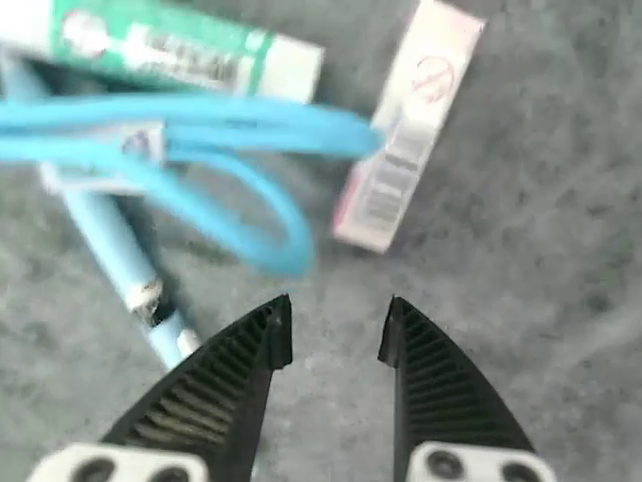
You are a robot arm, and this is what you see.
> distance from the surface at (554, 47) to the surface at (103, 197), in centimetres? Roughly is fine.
13
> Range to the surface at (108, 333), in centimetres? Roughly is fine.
15
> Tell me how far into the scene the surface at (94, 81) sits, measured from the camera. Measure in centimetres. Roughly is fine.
12
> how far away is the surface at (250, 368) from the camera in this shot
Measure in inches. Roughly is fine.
4
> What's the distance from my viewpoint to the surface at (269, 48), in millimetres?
104
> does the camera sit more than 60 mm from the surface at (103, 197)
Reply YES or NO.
YES.
